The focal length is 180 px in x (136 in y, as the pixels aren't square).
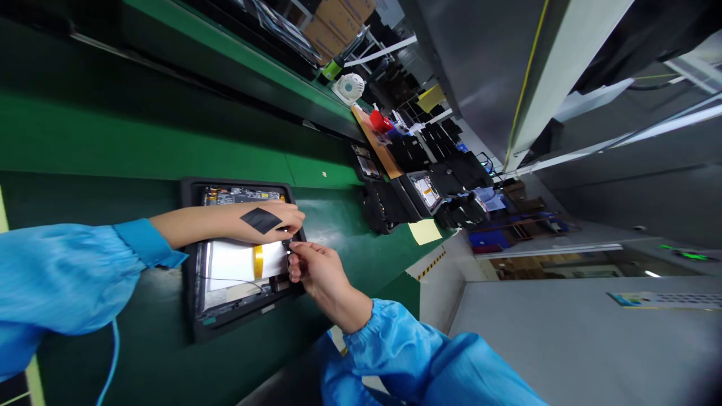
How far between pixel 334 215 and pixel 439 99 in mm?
1162

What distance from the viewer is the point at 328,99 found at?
0.817 m

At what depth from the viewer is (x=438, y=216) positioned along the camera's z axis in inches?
37.69

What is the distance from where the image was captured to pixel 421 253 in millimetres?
676

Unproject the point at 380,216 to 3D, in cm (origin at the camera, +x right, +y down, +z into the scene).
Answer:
(7.7, 6.5, 49.7)

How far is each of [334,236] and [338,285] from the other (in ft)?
0.573

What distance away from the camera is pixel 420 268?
89.80 inches

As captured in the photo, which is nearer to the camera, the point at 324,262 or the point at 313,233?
the point at 324,262

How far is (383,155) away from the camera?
82.2 centimetres

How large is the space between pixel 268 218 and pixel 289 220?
3.3 cm

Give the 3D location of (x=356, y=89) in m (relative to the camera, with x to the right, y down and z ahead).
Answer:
(0.016, -0.702, 0.845)

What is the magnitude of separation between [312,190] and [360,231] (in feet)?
0.627

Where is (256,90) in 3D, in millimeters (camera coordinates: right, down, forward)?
(-564, -842, 1026)

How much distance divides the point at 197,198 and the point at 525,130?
25.78 inches

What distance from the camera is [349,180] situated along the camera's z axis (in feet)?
1.815

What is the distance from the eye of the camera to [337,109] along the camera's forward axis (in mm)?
884

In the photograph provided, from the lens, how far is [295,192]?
38.6cm

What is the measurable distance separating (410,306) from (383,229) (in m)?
0.894

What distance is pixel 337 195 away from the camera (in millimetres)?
476
